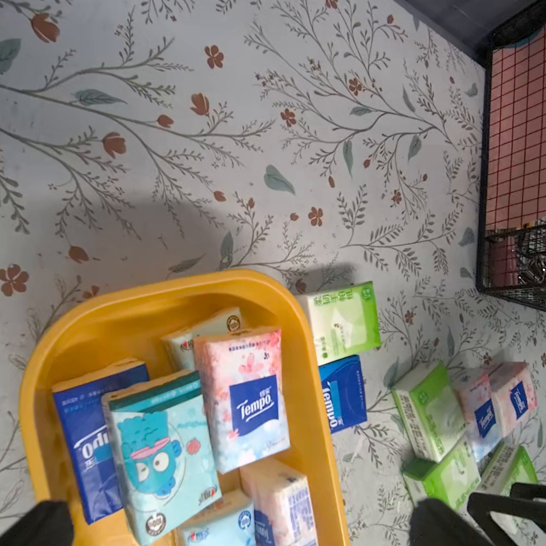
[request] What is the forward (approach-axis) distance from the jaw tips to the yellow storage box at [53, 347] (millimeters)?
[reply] ~80 mm
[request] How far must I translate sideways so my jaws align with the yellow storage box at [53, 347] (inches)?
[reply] left by 3 in
